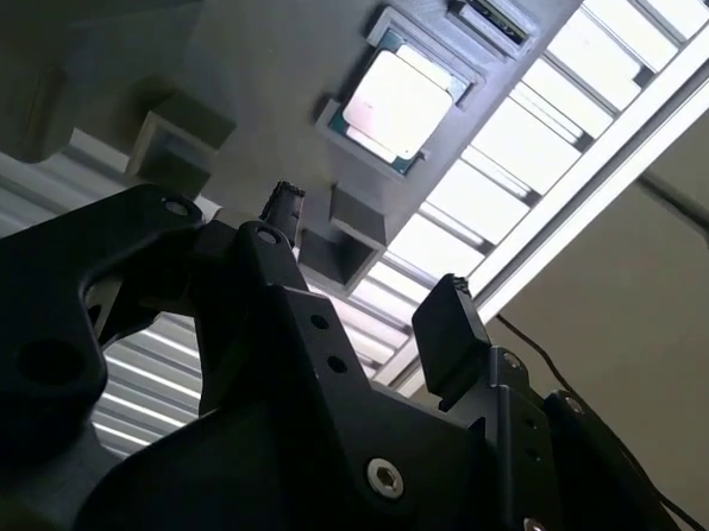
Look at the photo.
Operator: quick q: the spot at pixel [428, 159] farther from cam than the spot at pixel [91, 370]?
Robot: Yes.
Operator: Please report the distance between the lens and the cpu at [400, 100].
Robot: 222 millimetres.
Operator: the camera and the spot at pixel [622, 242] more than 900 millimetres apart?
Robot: Yes.
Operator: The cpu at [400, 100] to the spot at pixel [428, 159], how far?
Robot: 41 millimetres.
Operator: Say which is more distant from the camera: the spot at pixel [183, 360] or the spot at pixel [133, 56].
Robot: The spot at pixel [183, 360].
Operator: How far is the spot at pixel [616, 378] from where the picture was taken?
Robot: 1469 millimetres.
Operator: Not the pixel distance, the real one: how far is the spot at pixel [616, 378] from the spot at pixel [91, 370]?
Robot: 1685 millimetres.
